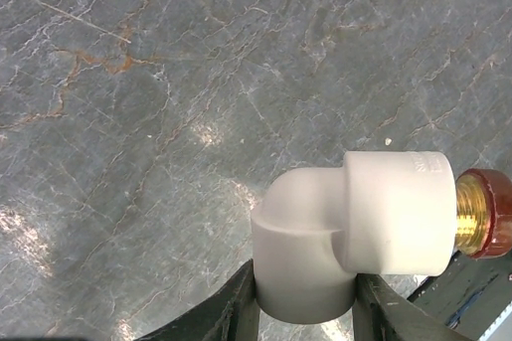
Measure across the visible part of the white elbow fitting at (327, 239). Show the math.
Physical size ≈ 6.4 cm
Opposite edges: (254, 263), (456, 198)
Size in pixels = sqrt((456 - 254)^2 + (263 - 198)^2) = 212 px
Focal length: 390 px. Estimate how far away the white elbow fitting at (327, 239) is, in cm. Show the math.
Depth = focal length * physical size / size in pixels = 390 * 6.4 / 212 = 11.8 cm
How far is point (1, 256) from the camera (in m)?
0.22
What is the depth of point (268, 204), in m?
0.12
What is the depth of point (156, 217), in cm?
26.0
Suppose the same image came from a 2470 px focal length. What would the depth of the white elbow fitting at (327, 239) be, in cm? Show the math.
Depth = focal length * physical size / size in pixels = 2470 * 6.4 / 212 = 74.6 cm
